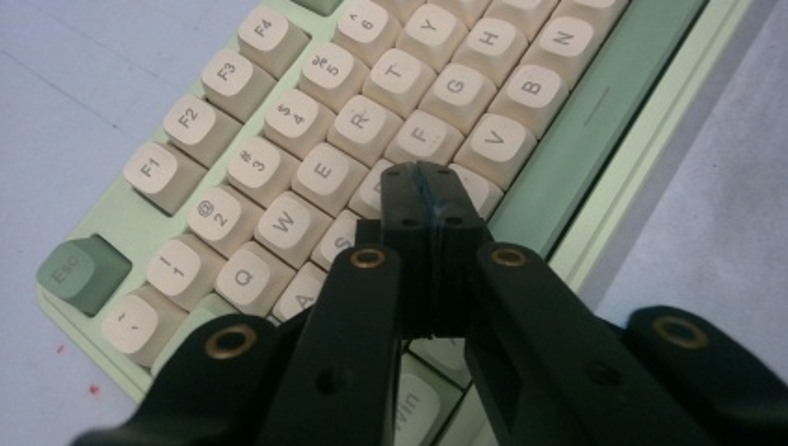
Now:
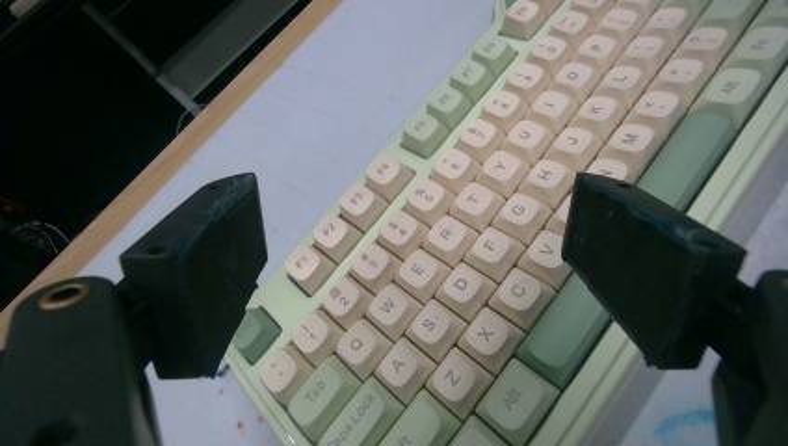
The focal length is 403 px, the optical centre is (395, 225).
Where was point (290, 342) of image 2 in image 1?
[145, 283]
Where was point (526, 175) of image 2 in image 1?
[464, 39]
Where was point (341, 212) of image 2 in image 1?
[205, 94]
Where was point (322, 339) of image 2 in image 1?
[192, 274]
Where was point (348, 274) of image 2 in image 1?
[224, 181]
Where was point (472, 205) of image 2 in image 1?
[394, 80]
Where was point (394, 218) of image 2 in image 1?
[285, 100]
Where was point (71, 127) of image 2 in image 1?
out of view
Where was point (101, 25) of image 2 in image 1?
out of view
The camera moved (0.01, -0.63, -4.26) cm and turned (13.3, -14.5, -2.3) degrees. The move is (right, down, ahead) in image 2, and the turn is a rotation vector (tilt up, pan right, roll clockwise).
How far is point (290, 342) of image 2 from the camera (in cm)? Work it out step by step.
In image 1: (145, 283)
Lens distortion: small
Without the rotation = (145, 283) rotated by (-13.3, 14.5, 2.3) degrees = (256, 363)
Parallax in x = 256 - 290 = -34 px
Pixels from centre = 256 - 395 = -139 px
Depth = (focal length · move right - pixels from centre · move ahead) / parallax = (403 · 0.01 - (-139) · (-4.26)) / (-34) = (4.03 - 592.14) / (-34) = -588.11 / (-34) = 17.3 cm
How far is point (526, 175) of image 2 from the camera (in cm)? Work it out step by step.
In image 1: (464, 39)
Lens distortion: small
Without the rotation = (464, 39) rotated by (-13.3, 14.5, 2.3) degrees = (572, 139)
Parallax in x = 572 - 526 = 46 px
Pixels from centre = 572 - 395 = 177 px
Depth = (focal length · move right - pixels from centre · move ahead) / parallax = (403 · 0.01 - 177 · (-4.26)) / 46 = (4.03 - (-754.02)) / 46 = 758.05 / 46 = 16.5 cm
